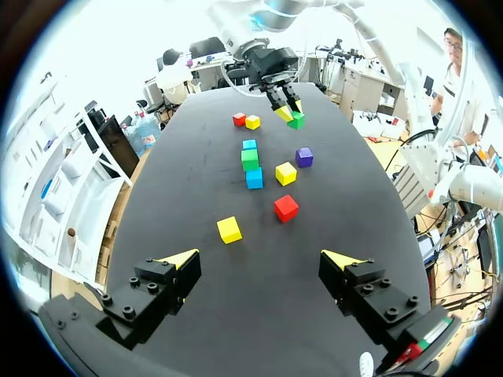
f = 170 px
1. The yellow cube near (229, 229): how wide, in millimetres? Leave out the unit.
32
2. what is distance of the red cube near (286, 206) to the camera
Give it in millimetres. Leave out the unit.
269
